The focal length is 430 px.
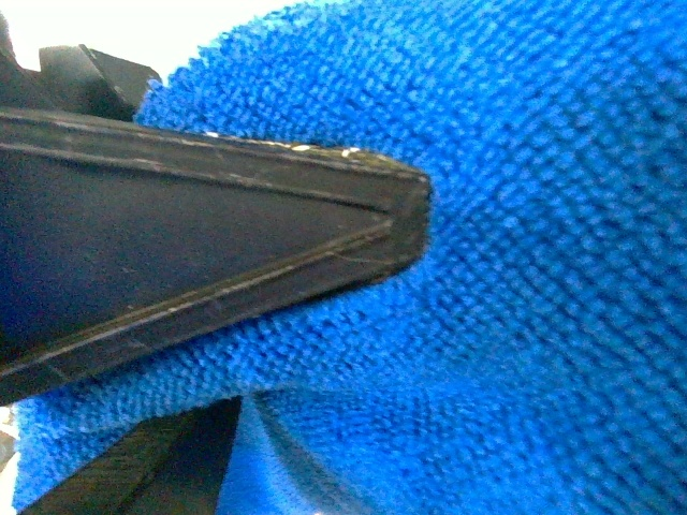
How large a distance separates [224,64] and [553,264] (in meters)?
0.056

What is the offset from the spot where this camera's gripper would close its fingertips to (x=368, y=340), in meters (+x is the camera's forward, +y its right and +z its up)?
(-0.038, -0.004, 0.011)

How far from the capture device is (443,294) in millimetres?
61

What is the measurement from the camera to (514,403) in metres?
0.066

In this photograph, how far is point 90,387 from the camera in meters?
0.069

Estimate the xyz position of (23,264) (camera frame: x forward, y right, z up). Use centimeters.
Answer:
(6.1, -4.6, 0.0)

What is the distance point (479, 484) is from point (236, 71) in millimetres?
74

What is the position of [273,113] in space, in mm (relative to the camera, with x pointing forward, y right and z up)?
(63, -10, 22)

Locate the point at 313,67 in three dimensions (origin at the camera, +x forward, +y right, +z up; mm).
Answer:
(62, -4, 28)

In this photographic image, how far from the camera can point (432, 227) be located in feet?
0.199

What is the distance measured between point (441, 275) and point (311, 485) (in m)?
0.055

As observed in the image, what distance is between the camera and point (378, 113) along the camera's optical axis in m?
0.061

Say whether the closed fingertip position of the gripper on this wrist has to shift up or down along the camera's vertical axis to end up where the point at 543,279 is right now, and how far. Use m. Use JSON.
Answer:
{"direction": "up", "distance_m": 0.020}

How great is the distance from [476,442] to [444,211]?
0.037 meters

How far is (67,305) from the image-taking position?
0.204ft

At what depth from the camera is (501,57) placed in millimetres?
57

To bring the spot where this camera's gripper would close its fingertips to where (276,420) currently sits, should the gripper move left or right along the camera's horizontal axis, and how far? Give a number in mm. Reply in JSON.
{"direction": "left", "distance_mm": 20}

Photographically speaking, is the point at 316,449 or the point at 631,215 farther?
the point at 316,449

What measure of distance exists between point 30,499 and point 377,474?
0.065m

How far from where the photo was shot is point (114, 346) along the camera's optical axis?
0.061 m

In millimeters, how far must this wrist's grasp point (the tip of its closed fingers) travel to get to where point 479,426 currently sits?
36

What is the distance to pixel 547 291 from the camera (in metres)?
0.057
